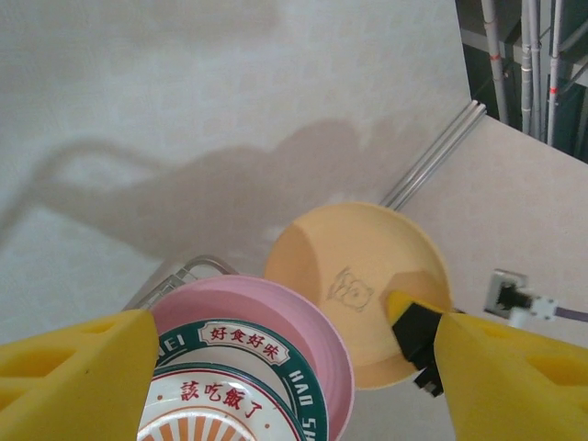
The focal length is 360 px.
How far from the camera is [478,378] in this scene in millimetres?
74

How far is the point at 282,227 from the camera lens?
2.208 feet

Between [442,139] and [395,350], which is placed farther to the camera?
[442,139]

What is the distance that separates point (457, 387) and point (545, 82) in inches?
130.56

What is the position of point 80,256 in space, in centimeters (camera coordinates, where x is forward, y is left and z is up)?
(46.9, 27.9, -5.0)

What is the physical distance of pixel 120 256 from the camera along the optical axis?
0.505 metres

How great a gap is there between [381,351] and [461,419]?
0.346 m

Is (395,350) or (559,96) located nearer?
(395,350)

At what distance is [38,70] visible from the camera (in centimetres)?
32.2

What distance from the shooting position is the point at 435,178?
0.812 metres

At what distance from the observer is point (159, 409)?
0.240m

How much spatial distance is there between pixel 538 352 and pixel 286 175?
529 mm

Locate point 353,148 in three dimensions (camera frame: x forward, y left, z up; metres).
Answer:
(0.642, -0.108, 0.126)

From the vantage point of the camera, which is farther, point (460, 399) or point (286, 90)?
point (286, 90)

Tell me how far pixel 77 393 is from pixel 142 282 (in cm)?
54.0

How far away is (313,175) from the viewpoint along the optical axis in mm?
629

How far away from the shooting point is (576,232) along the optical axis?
642mm
